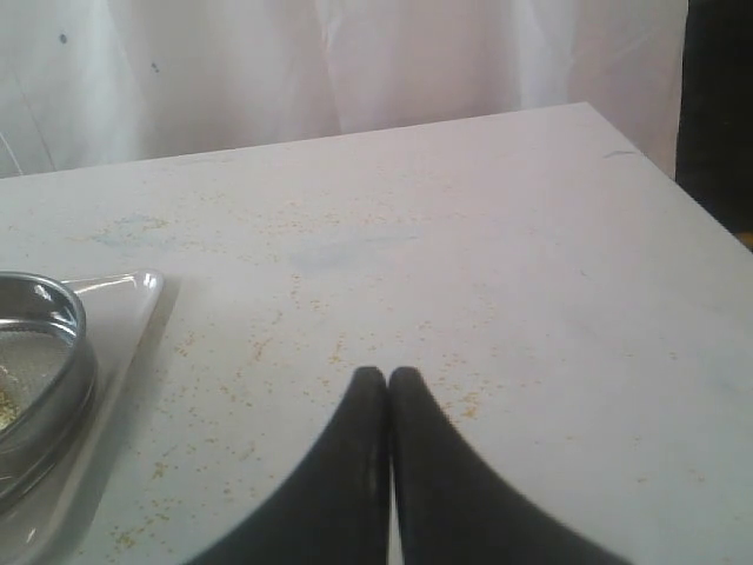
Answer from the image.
Would the hand remain short of the tray at (x=45, y=524) following a 10 inches forward move along its axis? Answer yes or no. No
Does the tray at (x=45, y=524) lie on the left-hand or right-hand side of the gripper? Left
Is the sieve at (x=48, y=361) less than 20 inches away from the gripper tips or not? Answer yes or no. Yes
For the gripper to line up with the tray at (x=45, y=524), what vertical move in the gripper frame is needed? Down by 6.0 inches
